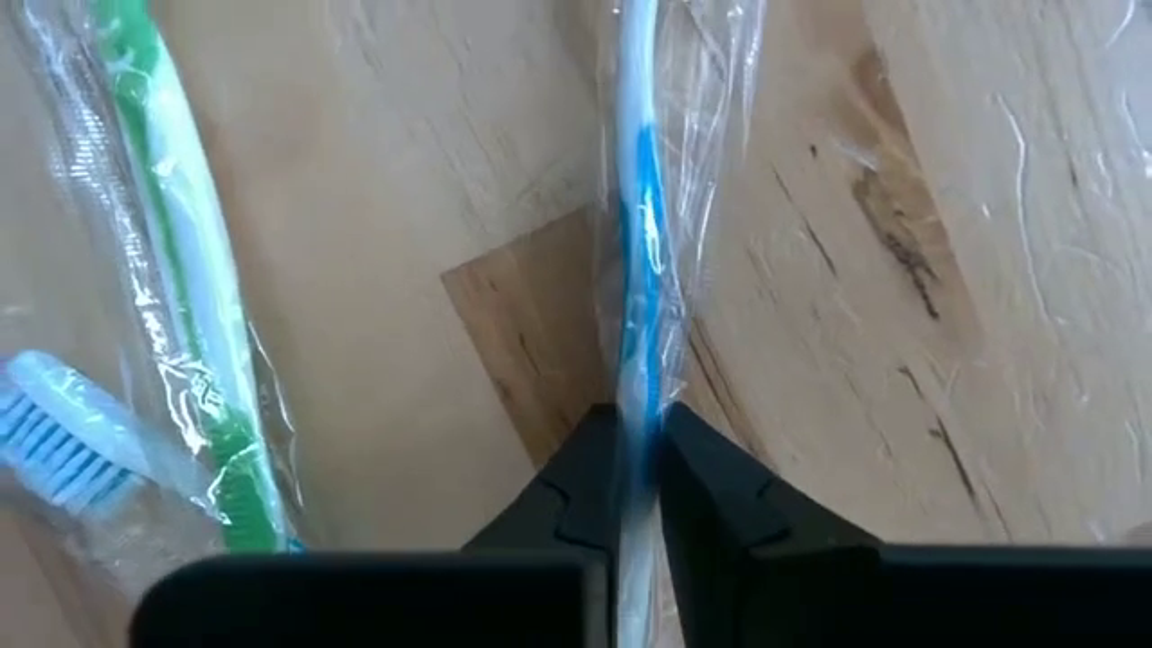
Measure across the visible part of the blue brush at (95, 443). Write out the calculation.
Real size ≈ 2.3 cm
Opposite edges: (52, 504), (123, 405)
Apparent size = √((123 - 52)² + (504 - 405)²) = 122 px
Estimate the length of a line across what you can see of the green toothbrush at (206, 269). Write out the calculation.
Real size ≈ 1.2 cm
Opposite edges: (165, 279), (233, 264)
Apparent size = √((233 - 165)² + (279 - 264)²) = 70 px
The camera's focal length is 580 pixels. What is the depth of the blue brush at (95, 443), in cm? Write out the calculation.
Distance from the camera = focal length · real size / apparent size = 580 · 2.3 / 122 = 10.9 cm
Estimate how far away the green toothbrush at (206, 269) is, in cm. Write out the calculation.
Distance from the camera = focal length · real size / apparent size = 580 · 1.2 / 70 = 9.9 cm
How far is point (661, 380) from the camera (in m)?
0.11
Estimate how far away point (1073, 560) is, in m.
0.04
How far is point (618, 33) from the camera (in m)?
0.10
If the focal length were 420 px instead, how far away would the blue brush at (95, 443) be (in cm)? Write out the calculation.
Distance from the camera = focal length · real size / apparent size = 420 · 2.3 / 122 = 7.9 cm
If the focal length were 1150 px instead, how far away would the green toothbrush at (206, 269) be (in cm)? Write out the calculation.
Distance from the camera = focal length · real size / apparent size = 1150 · 1.2 / 70 = 19.7 cm
